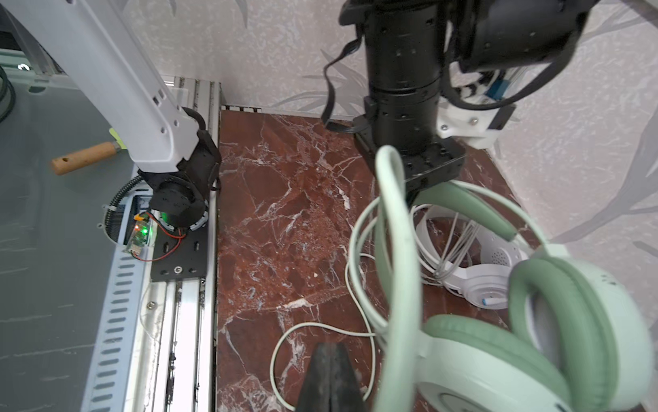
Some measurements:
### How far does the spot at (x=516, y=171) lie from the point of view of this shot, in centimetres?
It's about 73.8 cm away.

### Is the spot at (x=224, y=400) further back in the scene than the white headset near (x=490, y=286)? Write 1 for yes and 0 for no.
0

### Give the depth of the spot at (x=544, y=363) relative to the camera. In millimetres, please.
It's about 175 mm away.

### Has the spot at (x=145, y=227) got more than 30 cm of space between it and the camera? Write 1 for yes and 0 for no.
1

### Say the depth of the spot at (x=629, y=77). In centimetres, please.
Looks like 52.8 cm.

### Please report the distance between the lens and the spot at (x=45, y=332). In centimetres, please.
About 32.0 cm from the camera.

